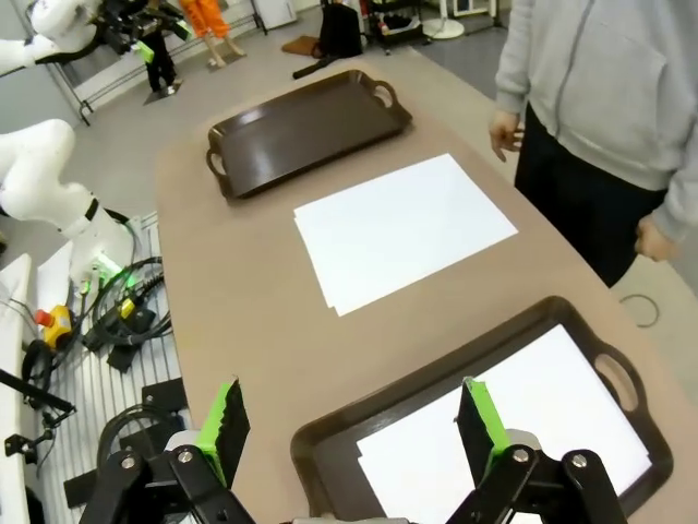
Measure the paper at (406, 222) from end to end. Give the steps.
True size ≈ 29.7 cm
Edges: (313, 265), (479, 189)
Size in the image = √((479 - 313)² + (265 - 189)²) = 183 px
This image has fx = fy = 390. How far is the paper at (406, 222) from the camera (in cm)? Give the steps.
Distance = focal length · true size / size in the image = 390 · 29.7 / 183 = 63.3 cm
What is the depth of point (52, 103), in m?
3.039
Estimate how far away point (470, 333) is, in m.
0.486
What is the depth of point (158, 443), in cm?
59.5
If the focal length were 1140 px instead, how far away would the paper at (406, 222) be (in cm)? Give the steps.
Distance = focal length · true size / size in the image = 1140 · 29.7 / 183 = 185.0 cm
